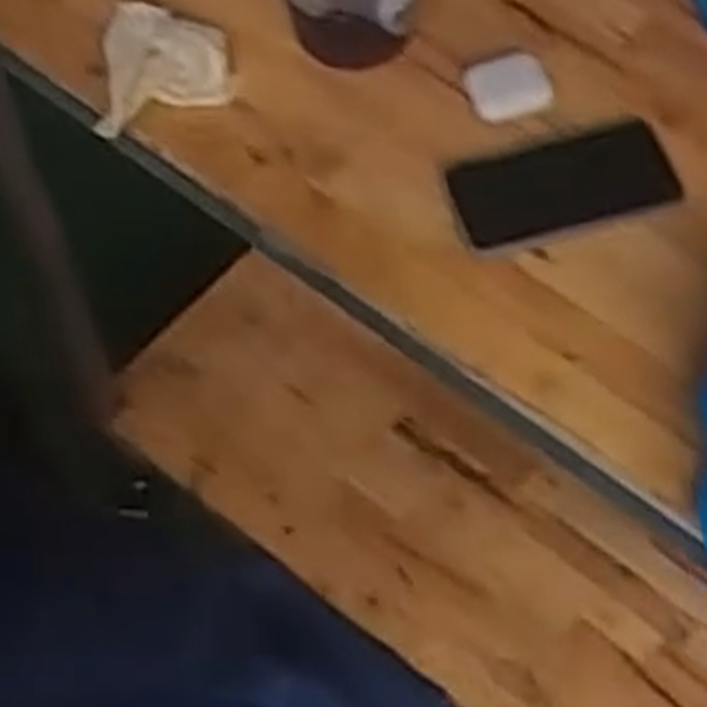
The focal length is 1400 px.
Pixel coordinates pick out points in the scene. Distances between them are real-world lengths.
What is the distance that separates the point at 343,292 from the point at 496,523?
0.69 m

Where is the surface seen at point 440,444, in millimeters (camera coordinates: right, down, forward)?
(97, 101, 1554)

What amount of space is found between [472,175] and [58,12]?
1.051 feet

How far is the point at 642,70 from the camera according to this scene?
947mm

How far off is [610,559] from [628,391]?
69.2 cm

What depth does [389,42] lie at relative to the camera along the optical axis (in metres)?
0.92

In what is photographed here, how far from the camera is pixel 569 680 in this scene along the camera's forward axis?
143.7 cm

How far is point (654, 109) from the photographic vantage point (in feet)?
3.10

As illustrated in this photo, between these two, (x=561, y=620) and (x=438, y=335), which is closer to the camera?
(x=438, y=335)

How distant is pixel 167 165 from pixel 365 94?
14.3 centimetres

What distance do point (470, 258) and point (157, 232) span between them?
78.1cm

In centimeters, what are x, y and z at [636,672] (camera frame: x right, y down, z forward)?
(29.2, 32.9, 143.0)

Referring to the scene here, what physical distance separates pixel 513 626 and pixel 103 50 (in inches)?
31.04

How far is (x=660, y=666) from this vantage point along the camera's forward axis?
4.711 ft

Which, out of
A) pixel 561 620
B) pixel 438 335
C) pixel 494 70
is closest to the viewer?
pixel 438 335

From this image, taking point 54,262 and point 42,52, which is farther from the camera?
point 54,262

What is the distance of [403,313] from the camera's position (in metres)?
0.86

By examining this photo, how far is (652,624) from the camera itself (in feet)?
4.77

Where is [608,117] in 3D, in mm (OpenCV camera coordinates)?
(170, -157, 929)

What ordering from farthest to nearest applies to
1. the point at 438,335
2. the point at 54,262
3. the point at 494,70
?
the point at 54,262
the point at 494,70
the point at 438,335

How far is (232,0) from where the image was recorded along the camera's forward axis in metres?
1.02

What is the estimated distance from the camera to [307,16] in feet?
3.00
